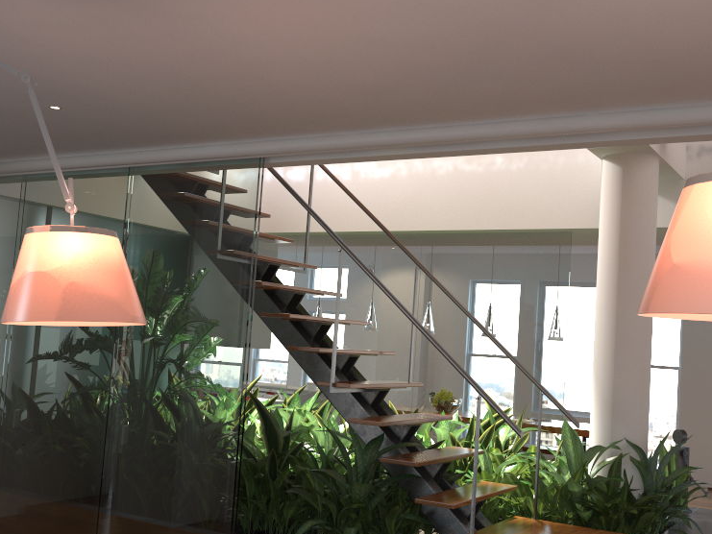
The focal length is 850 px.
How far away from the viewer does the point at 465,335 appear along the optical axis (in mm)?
6306

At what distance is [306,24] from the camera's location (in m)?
2.63

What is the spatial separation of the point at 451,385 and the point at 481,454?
135 centimetres

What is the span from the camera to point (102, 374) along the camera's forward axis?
4755 millimetres

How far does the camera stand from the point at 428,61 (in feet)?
9.43

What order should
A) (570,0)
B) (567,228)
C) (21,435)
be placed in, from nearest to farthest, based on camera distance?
(570,0), (21,435), (567,228)

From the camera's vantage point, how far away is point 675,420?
983 cm

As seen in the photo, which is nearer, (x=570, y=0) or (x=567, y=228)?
(x=570, y=0)

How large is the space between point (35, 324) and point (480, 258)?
4359mm

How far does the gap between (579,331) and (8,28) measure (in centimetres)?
879

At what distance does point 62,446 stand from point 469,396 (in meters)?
2.83

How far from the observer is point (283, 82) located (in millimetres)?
3233

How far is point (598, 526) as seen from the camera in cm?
428

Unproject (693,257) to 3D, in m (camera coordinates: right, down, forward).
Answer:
(0.54, -0.01, 1.33)

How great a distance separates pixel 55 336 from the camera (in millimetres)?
4994

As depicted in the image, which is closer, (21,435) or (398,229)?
(21,435)

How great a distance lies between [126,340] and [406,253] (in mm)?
1636

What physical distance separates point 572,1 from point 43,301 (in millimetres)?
1567

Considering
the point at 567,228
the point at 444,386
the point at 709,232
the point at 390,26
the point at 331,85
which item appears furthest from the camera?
the point at 444,386

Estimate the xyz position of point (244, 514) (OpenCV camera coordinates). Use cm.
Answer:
(-61, 135, 469)

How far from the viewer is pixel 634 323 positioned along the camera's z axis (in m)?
4.72

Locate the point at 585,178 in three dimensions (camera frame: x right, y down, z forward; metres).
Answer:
(1.58, -0.61, 5.78)

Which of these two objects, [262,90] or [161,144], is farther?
[161,144]
